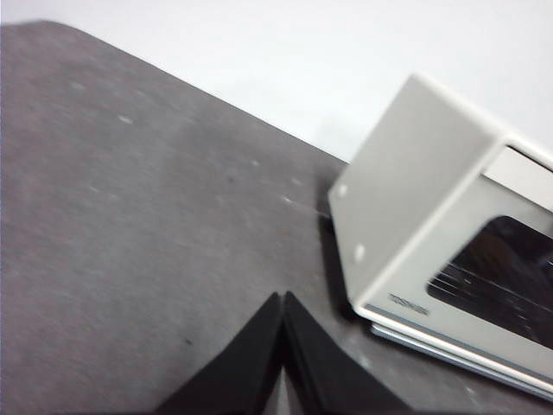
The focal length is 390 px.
Along the camera's viewing axis, the spot at (262, 41) is 63.3 centimetres out.
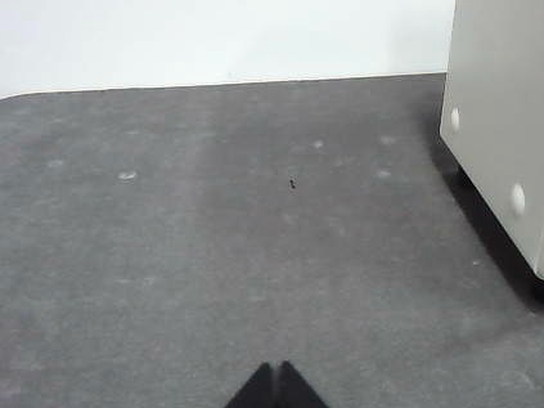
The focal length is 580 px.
Along the camera's viewing axis, the spot at (233, 246) is 39.7 centimetres out.
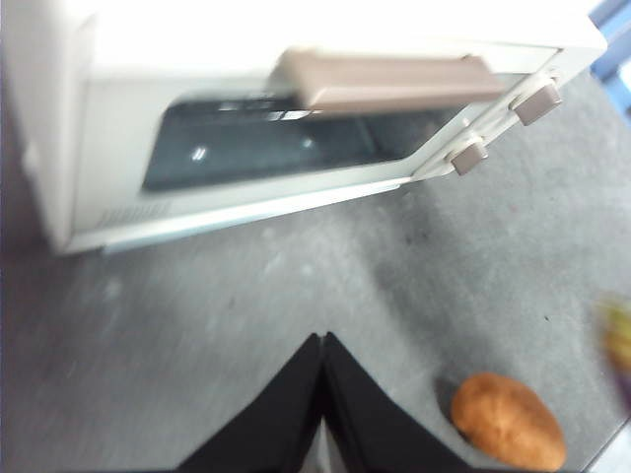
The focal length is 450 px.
Along the camera's viewing axis, the spot at (71, 169) is 20.2 centimetres out.
